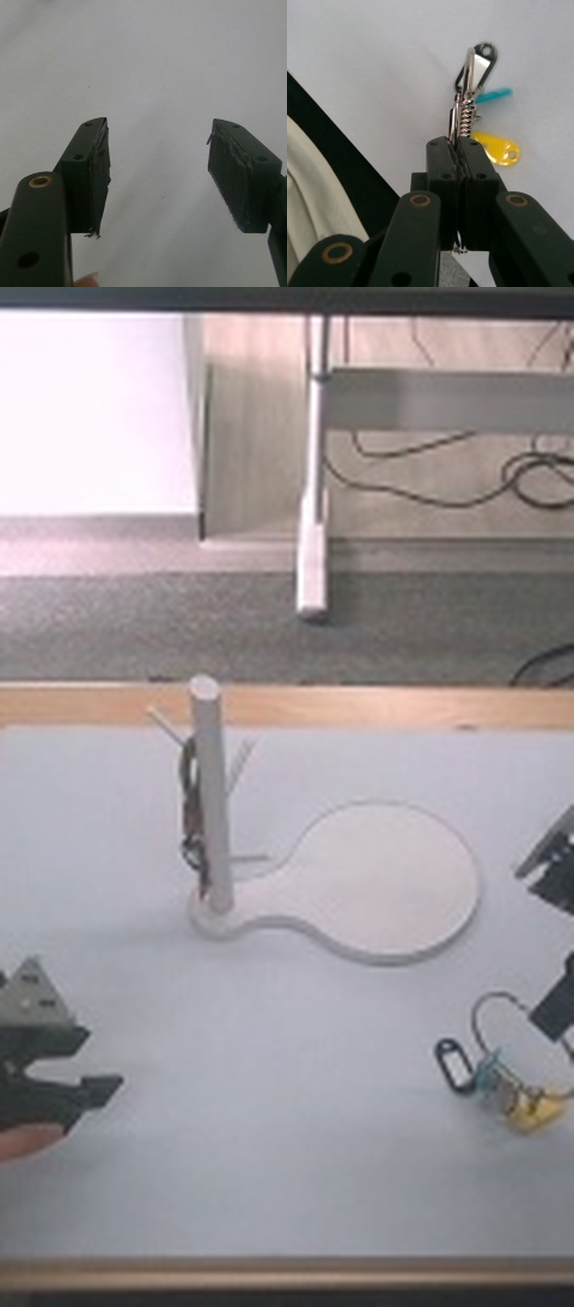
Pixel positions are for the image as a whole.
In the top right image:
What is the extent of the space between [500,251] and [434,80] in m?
0.180

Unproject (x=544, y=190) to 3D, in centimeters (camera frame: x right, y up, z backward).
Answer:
(9.7, -4.0, -22.1)

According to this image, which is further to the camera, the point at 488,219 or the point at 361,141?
the point at 361,141

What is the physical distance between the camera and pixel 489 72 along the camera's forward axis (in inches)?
8.40

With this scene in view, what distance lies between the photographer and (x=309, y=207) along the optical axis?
1.166ft

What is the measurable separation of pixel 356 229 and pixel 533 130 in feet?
0.914

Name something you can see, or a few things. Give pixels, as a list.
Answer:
- keyring (463, 110)

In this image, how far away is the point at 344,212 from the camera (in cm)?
37.1

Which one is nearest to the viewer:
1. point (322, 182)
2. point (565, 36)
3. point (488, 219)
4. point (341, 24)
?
point (488, 219)

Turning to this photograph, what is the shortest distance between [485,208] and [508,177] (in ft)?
0.509

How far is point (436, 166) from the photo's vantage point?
9.1 centimetres

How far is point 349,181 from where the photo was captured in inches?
14.52

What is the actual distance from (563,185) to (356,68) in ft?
0.702

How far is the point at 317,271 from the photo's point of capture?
0.162ft

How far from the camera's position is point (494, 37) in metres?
0.209

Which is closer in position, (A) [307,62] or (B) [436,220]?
(B) [436,220]

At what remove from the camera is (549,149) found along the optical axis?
214mm

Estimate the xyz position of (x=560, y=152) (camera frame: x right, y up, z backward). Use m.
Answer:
(0.106, -0.007, -0.212)
